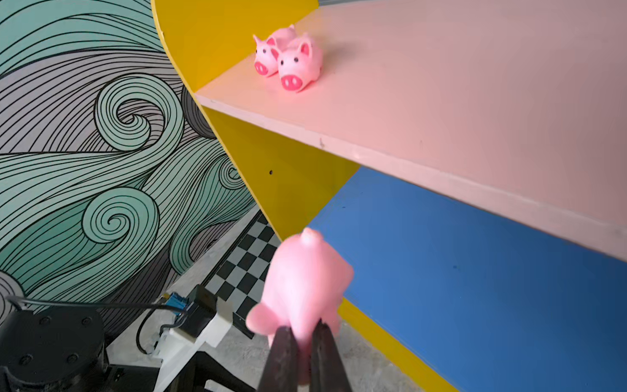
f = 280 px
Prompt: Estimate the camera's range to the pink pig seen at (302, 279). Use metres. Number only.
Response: 0.098

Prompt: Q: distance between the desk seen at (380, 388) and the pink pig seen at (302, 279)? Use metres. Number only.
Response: 0.414

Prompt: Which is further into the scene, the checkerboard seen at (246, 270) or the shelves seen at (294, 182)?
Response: checkerboard

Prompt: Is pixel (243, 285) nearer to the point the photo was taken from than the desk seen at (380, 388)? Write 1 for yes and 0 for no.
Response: 0

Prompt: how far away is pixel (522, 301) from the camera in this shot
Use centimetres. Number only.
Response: 31.4

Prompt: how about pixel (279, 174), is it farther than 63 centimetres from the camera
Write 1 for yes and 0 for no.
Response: 0

